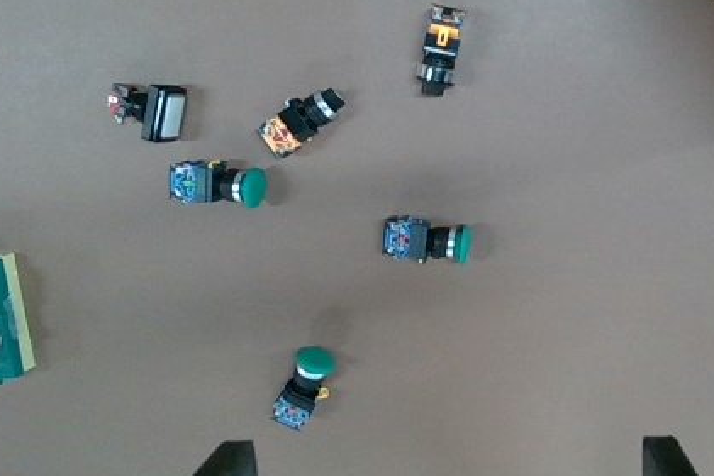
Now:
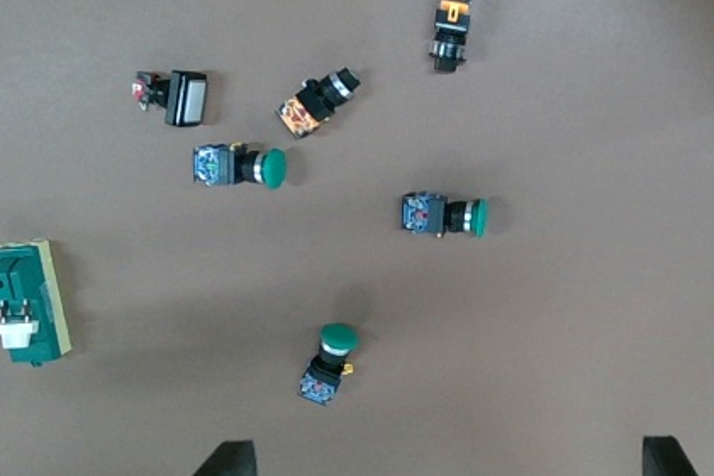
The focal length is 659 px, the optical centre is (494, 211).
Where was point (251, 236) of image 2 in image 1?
[228, 255]
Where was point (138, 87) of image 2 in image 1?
[114, 99]
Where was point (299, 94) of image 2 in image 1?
[281, 113]
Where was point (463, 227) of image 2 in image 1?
[446, 253]
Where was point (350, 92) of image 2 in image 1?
[334, 112]
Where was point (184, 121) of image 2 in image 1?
[161, 136]
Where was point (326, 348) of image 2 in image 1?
[301, 371]
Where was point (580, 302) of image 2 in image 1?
[562, 331]
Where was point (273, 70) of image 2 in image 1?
[256, 87]
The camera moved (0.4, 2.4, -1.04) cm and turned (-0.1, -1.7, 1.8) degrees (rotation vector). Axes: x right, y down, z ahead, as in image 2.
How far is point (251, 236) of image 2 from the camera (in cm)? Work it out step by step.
Same point in image 1: (228, 255)
Lens distortion: small
Corrected for the turn = (228, 255) rotated by (0.1, 1.7, -1.8) degrees = (252, 261)
Parallax in y = 261 - 236 = 25 px
Pixels from centre = 261 - 211 = 50 px
Depth = (focal length × move down - pixels from centre × move ahead) / parallax = (659 × 2.4 - 50 × (-1.04)) / 25 = (1581.6 - (-52)) / 25 = 1633.6 / 25 = 65.3 cm
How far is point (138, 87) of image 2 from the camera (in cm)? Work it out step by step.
Same point in image 1: (114, 99)
Lens distortion: small
Corrected for the turn = (114, 99) rotated by (0.1, 1.7, -1.8) degrees = (136, 111)
Parallax in y = 111 - 87 = 24 px
Pixels from centre = 111 - 211 = -100 px
Depth = (focal length × move down - pixels from centre × move ahead) / parallax = (659 × 2.4 - (-100) × (-1.04)) / 24 = (1581.6 - 104) / 24 = 1477.6 / 24 = 61.6 cm
